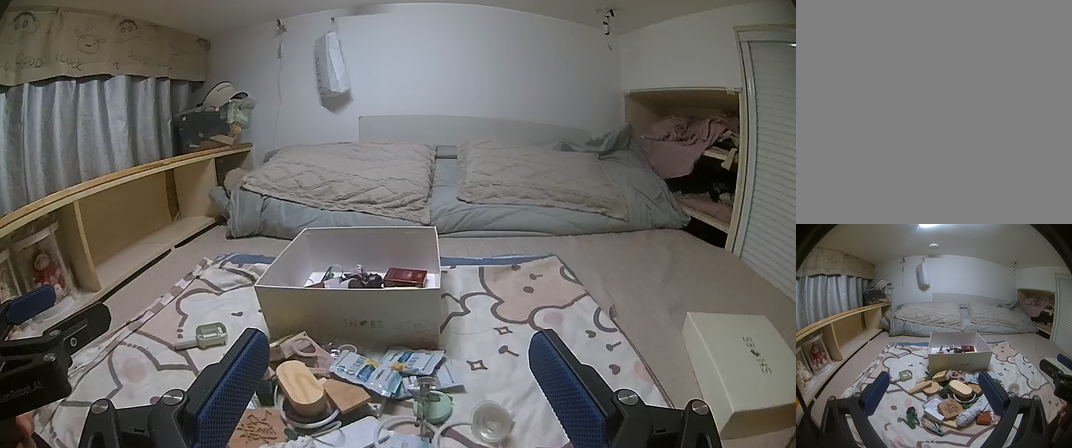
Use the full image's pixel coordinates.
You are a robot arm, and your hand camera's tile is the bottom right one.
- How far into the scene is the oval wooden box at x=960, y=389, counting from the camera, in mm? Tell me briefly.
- It's roughly 335 mm from the lens.
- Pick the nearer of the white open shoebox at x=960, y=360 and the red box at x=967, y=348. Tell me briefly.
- The white open shoebox is in front.
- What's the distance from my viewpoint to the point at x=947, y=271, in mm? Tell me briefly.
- 1163 mm from the camera.
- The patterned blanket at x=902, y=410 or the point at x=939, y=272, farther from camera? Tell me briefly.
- The point at x=939, y=272 lies farther out.
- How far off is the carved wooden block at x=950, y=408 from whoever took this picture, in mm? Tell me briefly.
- 286 mm or so.
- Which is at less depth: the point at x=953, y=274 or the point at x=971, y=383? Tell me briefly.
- The point at x=971, y=383, it seems.
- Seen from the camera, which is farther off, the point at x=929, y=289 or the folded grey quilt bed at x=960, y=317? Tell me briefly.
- The more distant is the point at x=929, y=289.
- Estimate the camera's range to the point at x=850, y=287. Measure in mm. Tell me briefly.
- I'd estimate 772 mm.
